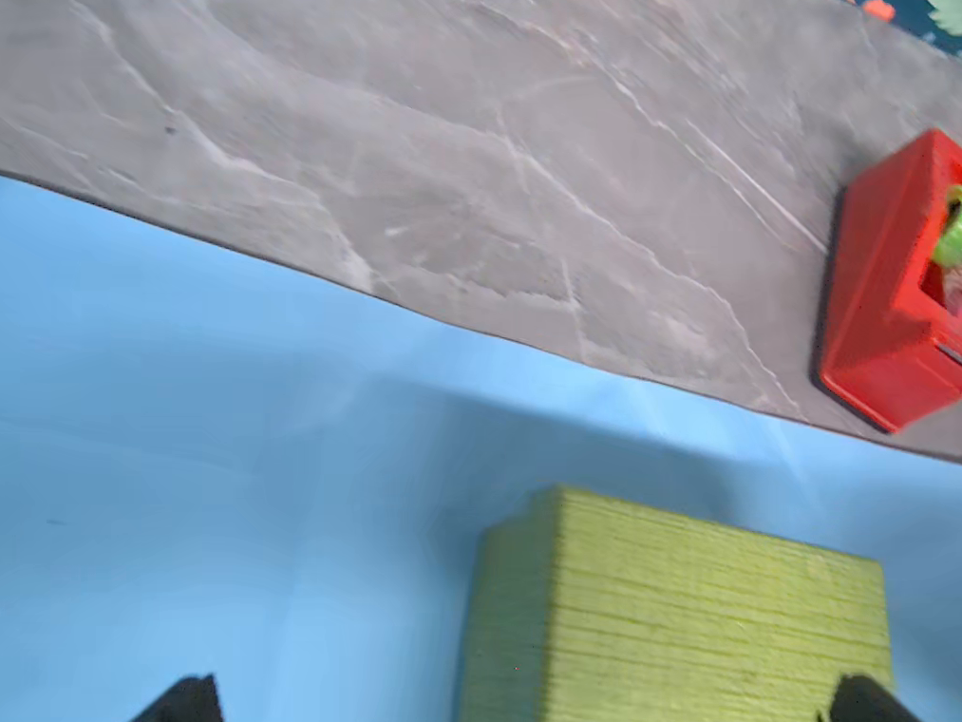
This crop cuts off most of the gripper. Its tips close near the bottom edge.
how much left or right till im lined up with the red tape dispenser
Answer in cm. 20.6 cm right
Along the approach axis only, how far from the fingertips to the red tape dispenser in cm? ~25.7 cm
